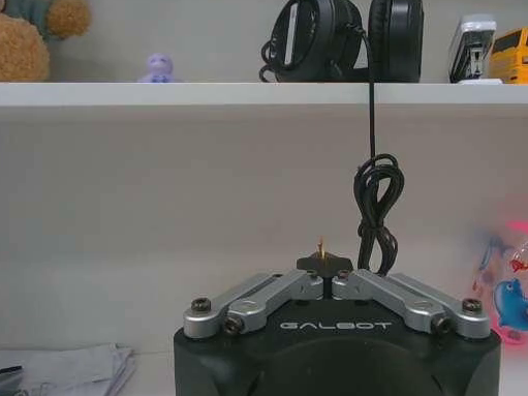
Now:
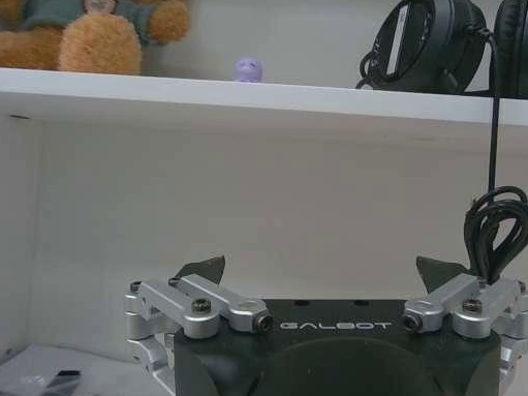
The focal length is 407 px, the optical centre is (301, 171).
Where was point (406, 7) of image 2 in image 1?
[296, 5]
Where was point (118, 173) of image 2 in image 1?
[30, 170]
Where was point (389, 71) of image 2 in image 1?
[286, 62]
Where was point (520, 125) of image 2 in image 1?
[392, 103]
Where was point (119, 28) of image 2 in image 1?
[22, 32]
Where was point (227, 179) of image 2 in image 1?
[147, 164]
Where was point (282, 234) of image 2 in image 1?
[206, 209]
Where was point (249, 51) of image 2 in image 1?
[153, 38]
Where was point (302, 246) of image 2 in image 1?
[225, 217]
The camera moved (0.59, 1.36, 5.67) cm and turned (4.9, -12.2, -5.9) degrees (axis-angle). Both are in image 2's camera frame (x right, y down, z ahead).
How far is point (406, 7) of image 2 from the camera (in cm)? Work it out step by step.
Match in image 1: (296, 5)
Lens distortion: small
With the camera's turn undone = (296, 5) rotated by (-4.9, 12.2, 5.9) degrees = (398, 46)
Parallax in y = 46 - 7 = 39 px
Pixels from centre = 46 - 171 = -125 px
Depth = (focal length × move down - pixels from centre × move ahead) / parallax = (407 × 1.36 - (-125) × 5.67) / 39 = (553.52 - (-708.75)) / 39 = 1262.27 / 39 = 32.4 cm
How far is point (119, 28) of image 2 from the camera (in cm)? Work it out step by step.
Match in image 1: (22, 32)
Lens distortion: small
With the camera's turn undone = (22, 32) rotated by (-4.9, 12.2, 5.9) degrees = (151, 62)
Parallax in y = 62 - 28 = 34 px
Pixels from centre = 62 - 171 = -109 px
Depth = (focal length × move down - pixels from centre × move ahead) / parallax = (407 × 1.36 - (-109) × 5.67) / 34 = (553.52 - (-618.03)) / 34 = 1171.55 / 34 = 34.5 cm
